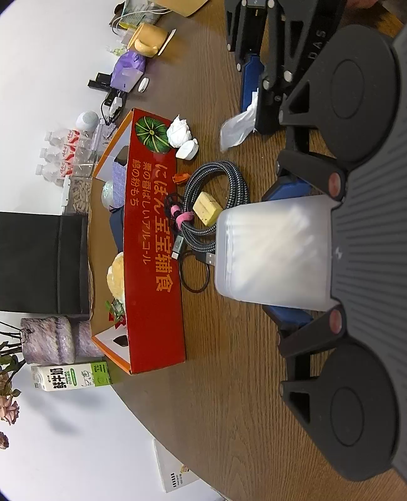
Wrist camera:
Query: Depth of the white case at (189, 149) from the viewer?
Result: 0.255m, roughly.
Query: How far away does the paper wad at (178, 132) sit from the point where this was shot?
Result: The camera is 0.268m from the paper wad at (178, 132).
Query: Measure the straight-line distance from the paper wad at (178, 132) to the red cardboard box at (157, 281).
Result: Best guess: 0.185m.
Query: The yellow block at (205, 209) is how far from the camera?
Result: About 0.225m from the camera.
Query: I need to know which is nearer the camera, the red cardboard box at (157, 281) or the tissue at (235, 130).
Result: Going with the tissue.
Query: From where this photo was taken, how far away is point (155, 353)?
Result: The depth is 0.235m.
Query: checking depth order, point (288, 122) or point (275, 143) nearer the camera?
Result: Point (288, 122) sits closer.
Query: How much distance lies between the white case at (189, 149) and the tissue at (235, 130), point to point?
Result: 0.082m
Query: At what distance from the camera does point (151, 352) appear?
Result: Close to 0.232m.
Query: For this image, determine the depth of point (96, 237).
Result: About 0.426m from the camera.
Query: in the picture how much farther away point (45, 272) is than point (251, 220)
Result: Roughly 0.350m farther from the camera.
